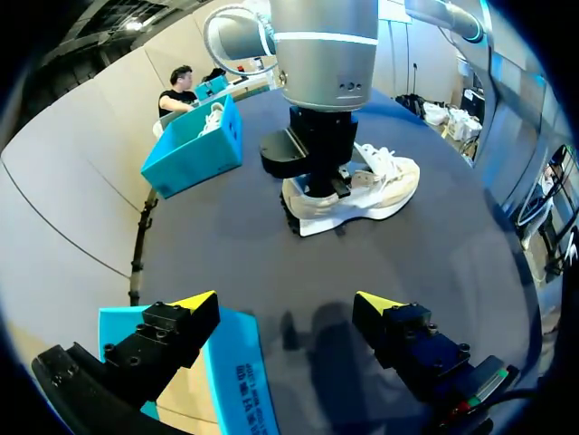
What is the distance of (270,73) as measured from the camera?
147.6cm

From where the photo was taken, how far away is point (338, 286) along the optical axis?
29.2 centimetres

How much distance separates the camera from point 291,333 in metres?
0.267

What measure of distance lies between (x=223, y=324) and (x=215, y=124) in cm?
58.8

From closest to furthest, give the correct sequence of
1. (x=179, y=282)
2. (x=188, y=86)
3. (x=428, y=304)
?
(x=428, y=304)
(x=179, y=282)
(x=188, y=86)

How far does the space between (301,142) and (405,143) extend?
0.411 meters

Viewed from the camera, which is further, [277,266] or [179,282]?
[179,282]

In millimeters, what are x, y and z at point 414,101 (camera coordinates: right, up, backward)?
(1541, 1453, -1589)

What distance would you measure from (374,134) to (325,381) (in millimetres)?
599

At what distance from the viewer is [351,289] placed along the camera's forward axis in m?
0.284

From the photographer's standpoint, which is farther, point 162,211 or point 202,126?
point 202,126

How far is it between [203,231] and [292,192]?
25.8 centimetres

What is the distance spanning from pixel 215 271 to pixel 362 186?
1.036ft

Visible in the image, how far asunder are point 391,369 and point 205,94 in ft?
7.029

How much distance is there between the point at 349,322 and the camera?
0.257m

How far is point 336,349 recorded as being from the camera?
0.237 meters

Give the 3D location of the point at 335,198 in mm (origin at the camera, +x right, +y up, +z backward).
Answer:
(73, 37, -286)

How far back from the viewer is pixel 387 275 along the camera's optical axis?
280 mm

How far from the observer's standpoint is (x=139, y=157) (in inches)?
71.36

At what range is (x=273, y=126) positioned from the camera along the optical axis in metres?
0.620

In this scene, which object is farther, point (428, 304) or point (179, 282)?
point (179, 282)

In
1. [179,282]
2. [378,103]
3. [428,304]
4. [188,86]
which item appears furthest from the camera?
[188,86]

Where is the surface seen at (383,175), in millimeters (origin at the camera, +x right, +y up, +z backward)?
(154, 75, -276)
